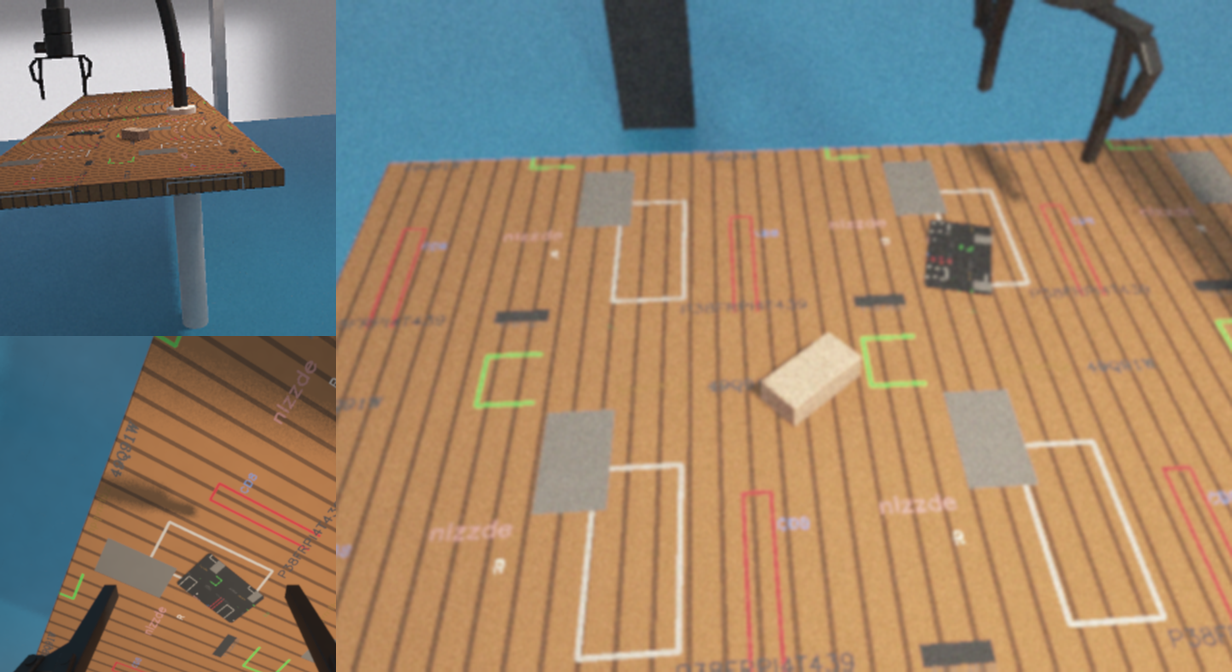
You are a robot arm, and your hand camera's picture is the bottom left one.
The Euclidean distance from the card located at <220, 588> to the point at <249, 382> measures 20.2 cm.
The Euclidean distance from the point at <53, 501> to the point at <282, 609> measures 103.9 cm.
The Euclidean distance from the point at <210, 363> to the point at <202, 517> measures 12.8 cm.
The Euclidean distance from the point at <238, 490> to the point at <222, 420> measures 6.3 cm.
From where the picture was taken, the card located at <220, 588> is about 25.1 cm away.
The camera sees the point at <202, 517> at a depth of 22.7 cm.
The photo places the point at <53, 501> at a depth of 108.1 cm.
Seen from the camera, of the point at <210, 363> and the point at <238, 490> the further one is the point at <238, 490>.
